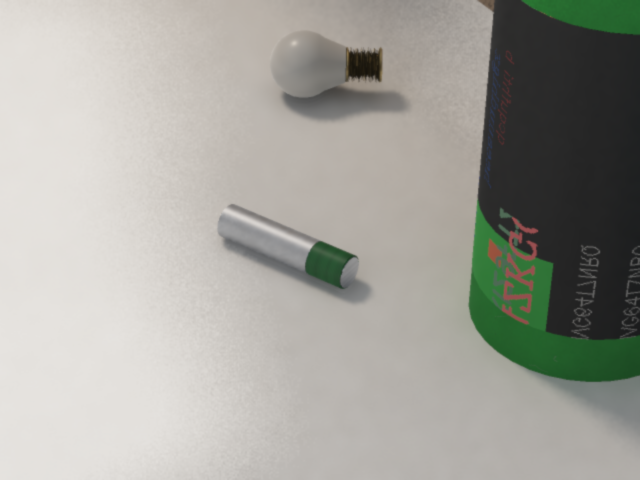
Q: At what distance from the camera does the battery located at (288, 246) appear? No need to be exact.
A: About 0.59 meters.
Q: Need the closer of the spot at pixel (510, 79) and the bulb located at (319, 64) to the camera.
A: The spot at pixel (510, 79).
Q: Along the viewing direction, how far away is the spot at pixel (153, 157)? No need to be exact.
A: About 0.64 meters.
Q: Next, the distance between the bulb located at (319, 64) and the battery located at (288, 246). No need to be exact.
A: About 0.09 meters.
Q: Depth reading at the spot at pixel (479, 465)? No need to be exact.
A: About 0.53 meters.
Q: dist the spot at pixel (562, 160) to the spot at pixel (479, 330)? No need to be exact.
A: About 0.07 meters.
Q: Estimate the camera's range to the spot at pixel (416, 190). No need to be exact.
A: About 0.63 meters.
